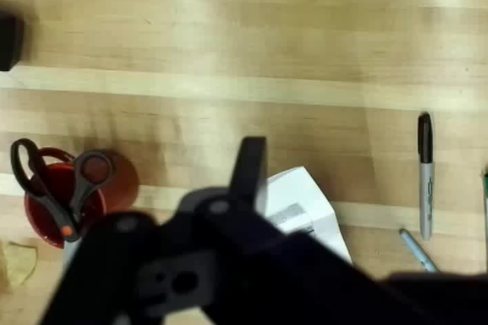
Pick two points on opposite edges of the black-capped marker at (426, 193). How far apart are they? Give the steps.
Real size ≈ 13.6 cm
Edges: (424, 112), (428, 239)
Size in the image = √((428 − 424)² + (239 − 112)²) = 127 px
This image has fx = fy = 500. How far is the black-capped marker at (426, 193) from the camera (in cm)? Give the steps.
Depth = focal length × real size / size in the image = 500 × 13.6 / 127 = 53.5 cm
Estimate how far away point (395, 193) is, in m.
0.538
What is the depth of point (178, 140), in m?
0.560
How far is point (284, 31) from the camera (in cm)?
52.7
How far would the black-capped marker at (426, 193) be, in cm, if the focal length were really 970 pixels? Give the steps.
Depth = focal length × real size / size in the image = 970 × 13.6 / 127 = 103.9 cm
